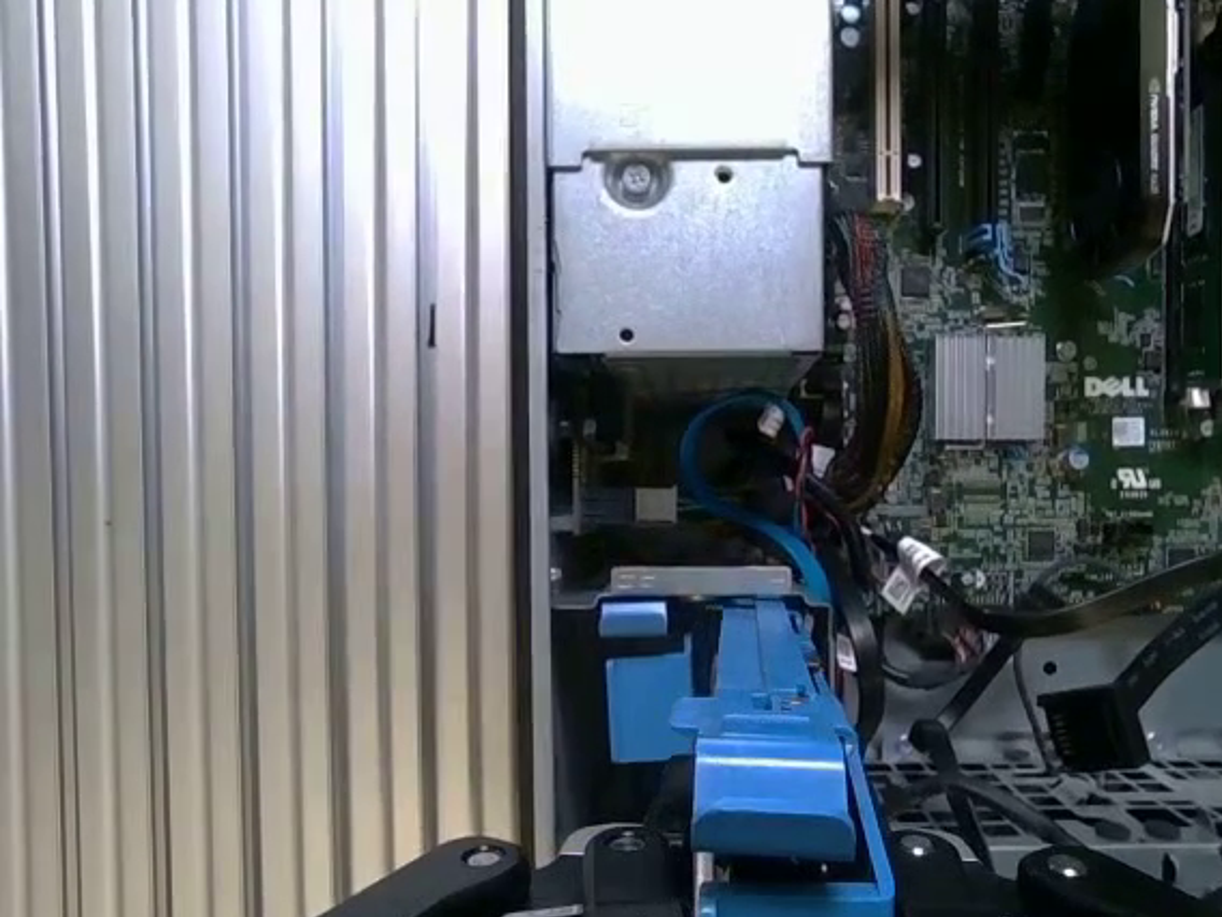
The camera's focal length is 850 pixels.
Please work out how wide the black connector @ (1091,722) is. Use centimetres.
1.5 centimetres
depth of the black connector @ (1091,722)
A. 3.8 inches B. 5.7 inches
B
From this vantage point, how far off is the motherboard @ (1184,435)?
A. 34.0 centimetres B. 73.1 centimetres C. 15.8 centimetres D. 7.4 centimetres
A
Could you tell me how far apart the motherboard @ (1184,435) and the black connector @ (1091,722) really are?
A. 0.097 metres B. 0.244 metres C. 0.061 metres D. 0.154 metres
B
